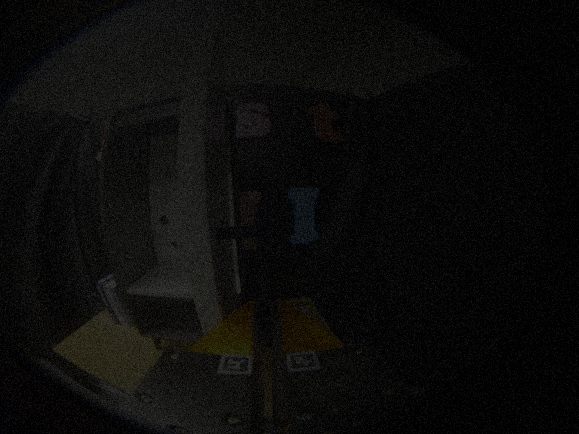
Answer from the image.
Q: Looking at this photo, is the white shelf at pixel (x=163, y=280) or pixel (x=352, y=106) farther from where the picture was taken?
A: pixel (x=352, y=106)
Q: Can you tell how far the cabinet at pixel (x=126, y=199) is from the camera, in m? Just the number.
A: 0.451
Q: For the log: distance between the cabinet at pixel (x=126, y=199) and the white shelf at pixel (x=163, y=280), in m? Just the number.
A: 0.314
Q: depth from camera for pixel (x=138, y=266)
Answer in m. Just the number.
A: 0.482
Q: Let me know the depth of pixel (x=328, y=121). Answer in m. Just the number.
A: 0.854
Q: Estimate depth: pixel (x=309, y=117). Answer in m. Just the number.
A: 0.832
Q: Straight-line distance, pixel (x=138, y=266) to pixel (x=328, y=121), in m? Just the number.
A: 1.058
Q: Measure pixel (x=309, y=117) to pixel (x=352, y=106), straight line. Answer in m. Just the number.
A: 0.289
